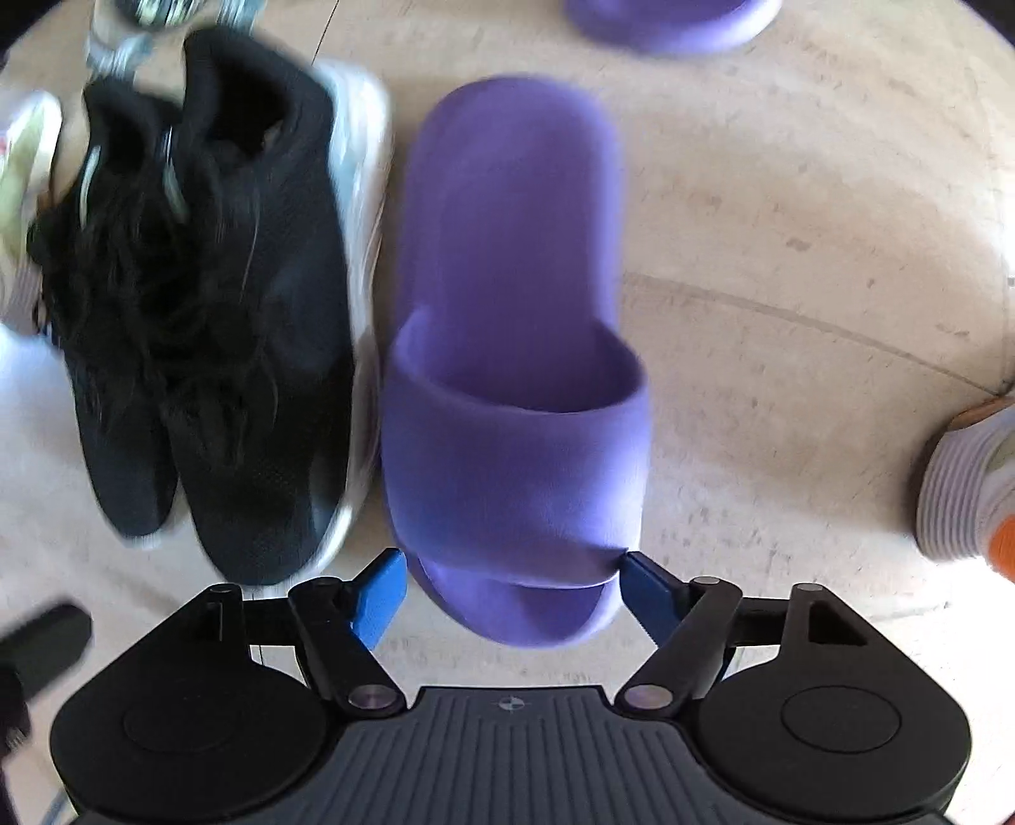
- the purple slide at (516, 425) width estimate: 79 mm.
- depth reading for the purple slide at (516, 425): 124 mm.
